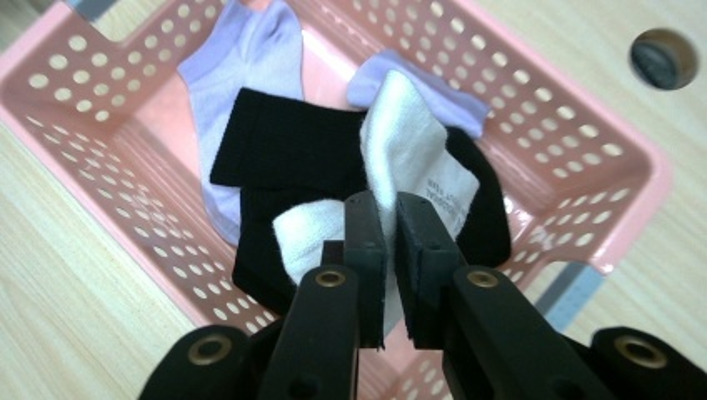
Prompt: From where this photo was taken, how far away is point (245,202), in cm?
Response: approx. 23.0cm

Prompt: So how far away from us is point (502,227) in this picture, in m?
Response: approx. 0.235m

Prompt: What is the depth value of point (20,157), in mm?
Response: approx. 267mm

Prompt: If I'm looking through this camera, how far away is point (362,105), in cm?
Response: approx. 25.2cm

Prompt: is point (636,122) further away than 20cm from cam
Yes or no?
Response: yes

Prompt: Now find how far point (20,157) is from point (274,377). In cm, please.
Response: approx. 32.6cm

